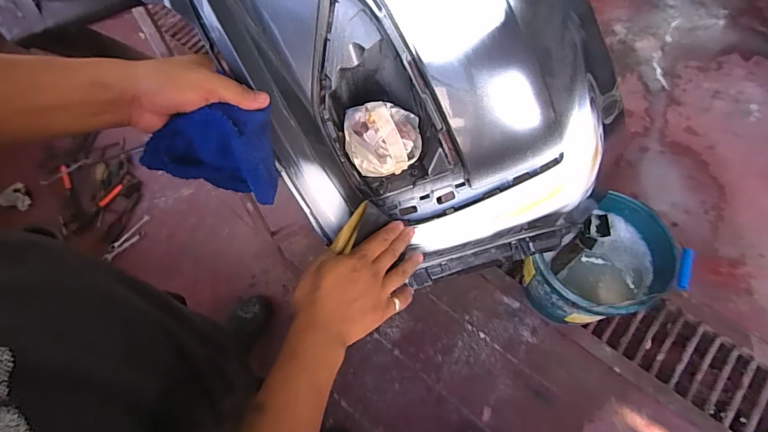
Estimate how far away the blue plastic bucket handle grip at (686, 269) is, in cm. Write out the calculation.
Edges: (689, 248), (682, 291)
Actual span ≈ 9.6 cm
Span in pixels = √((689 − 682)² + (291 − 248)²) = 44 px
Focal length ≈ 410 px
Depth = focal length × actual span ÷ span in pixels = 410 × 9.6 ÷ 44 = 89.5 cm
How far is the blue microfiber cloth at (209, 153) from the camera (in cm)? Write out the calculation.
Edges: (146, 141), (278, 182)
Actual span ≈ 14.8 cm
Span in pixels = √((278 − 146)² + (182 − 141)²) = 138 px
Depth = focal length × actual span ÷ span in pixels = 410 × 14.8 ÷ 138 = 44.0 cm
